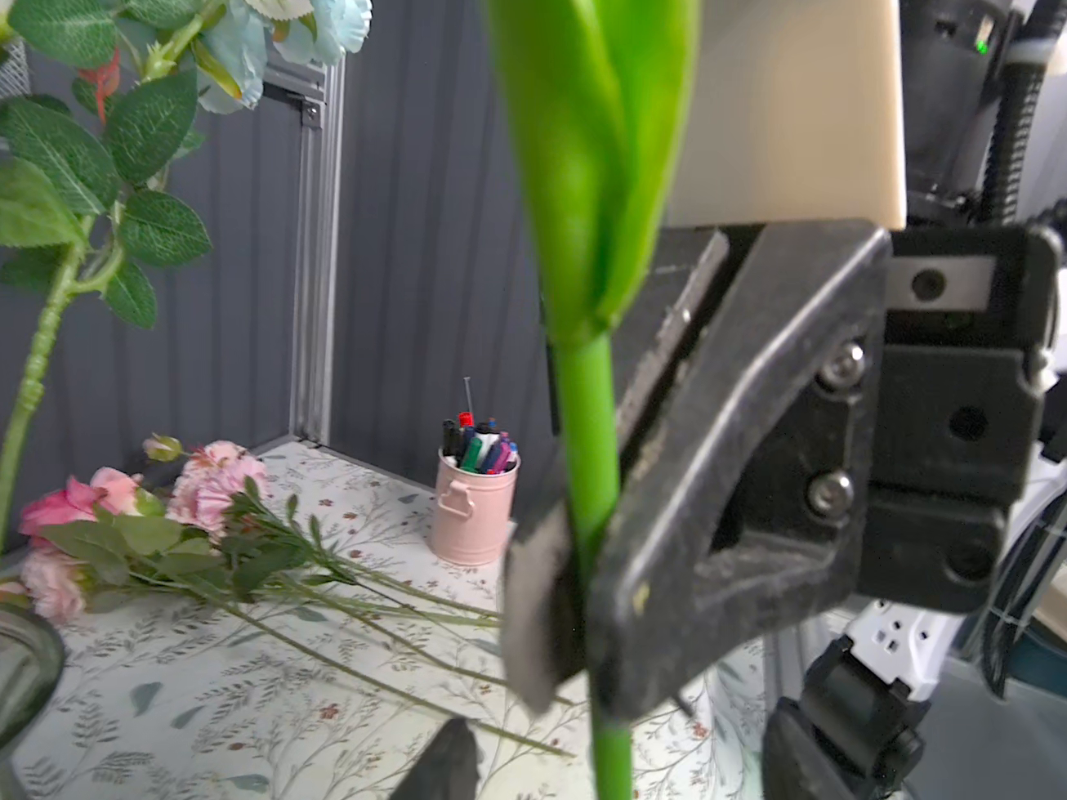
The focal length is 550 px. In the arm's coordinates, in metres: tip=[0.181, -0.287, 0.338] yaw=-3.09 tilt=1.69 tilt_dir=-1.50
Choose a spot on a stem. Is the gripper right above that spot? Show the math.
Stem: pixel (33, 385)
Going straight down, the gripper lands: below the picture
Gap right in the picture ≈ -0.233 m
Gap up in the picture ≈ 0.141 m
Picture right, in the arm's axes = (cos(yaw), sin(yaw)) = (cos(-3.09), sin(-3.09)) = (-0.999, -0.052)
Picture up, in the arm's axes = (-sin(yaw), cos(yaw)) = (0.052, -0.999)
Move = gap right × picture right + gap up × picture up = -0.233 × (-0.999, -0.052) + 0.141 × (0.052, -0.999) = (0.240, -0.129) m
New position = tip + move = (0.181, -0.287) + (0.240, -0.129) = (0.421, -0.416) m
Distance to move = √(0.240² + (-0.129)²) = 0.272 m
Lined up (within 0.02 m)? 0.272 ≥ 0.02, so no
